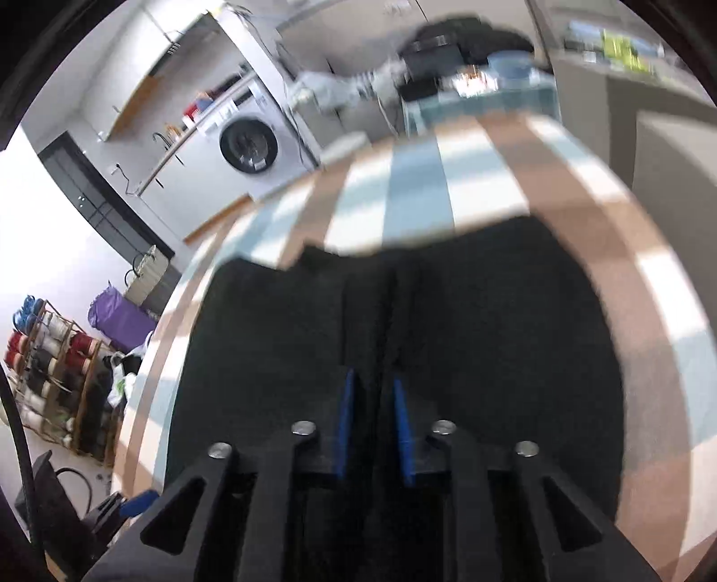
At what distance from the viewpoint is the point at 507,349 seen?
12.3 cm

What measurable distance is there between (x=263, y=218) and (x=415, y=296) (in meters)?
0.364

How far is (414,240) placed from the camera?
224mm

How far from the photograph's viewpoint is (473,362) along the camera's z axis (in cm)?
12.8

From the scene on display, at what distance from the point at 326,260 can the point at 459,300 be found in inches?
4.88

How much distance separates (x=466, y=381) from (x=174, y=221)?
3.444m

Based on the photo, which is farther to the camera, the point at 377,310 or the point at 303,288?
the point at 303,288

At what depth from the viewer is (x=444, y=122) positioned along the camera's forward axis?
35.4 cm

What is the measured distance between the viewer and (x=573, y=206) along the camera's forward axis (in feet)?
0.547

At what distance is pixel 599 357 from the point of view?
0.097 m

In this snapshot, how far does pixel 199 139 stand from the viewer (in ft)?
5.484

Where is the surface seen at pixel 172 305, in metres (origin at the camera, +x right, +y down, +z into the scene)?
(-0.380, -0.008, 0.431)

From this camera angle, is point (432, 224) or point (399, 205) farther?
point (399, 205)

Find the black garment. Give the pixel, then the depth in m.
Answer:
[492, 321], 0.135 m

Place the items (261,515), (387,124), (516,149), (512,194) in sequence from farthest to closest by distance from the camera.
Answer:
(387,124) > (516,149) > (512,194) > (261,515)

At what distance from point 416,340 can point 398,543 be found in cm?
10.7

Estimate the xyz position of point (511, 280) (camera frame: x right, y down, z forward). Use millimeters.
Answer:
(81, -17, 141)

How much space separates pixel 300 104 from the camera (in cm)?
130.0
